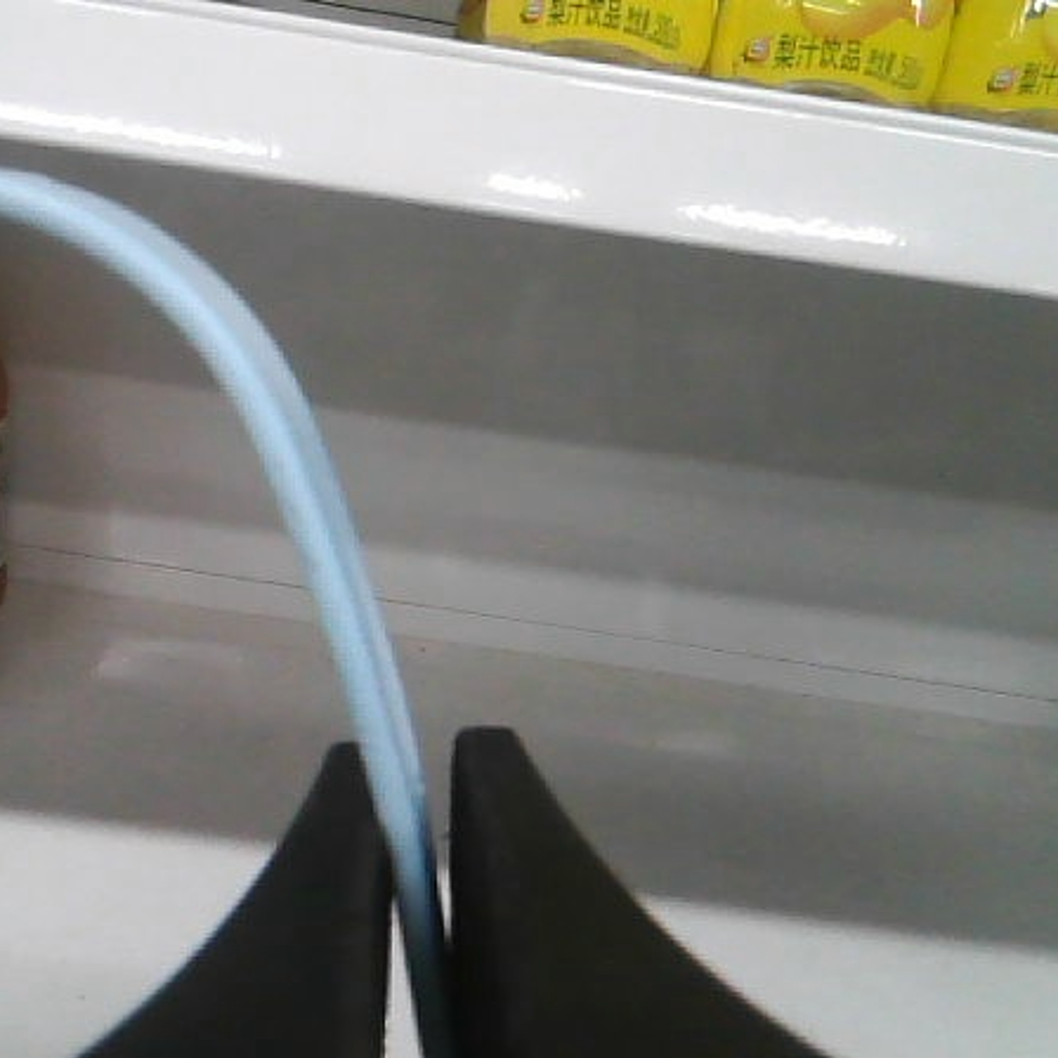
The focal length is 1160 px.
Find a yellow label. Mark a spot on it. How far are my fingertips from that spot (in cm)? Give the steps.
Where the fingertips would meet: pixel (419, 805), depth: about 12.0 cm
Yellow label: pixel (877, 48), depth: about 30.9 cm
Forward = object depth - fingertip depth = 30.9 - 12.0 = 18.9 cm
Right of the fingertips: about 12.1 cm
Down from the fingertips: about -15.4 cm
Straight-line distance = sqrt(forward^2 + right^2 + down^2) = sqrt(18.9^2 + 12.1^2 + (-15.4)^2) = 27.2 cm
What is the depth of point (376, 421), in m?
0.616
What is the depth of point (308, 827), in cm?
9.4
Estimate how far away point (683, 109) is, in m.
0.233
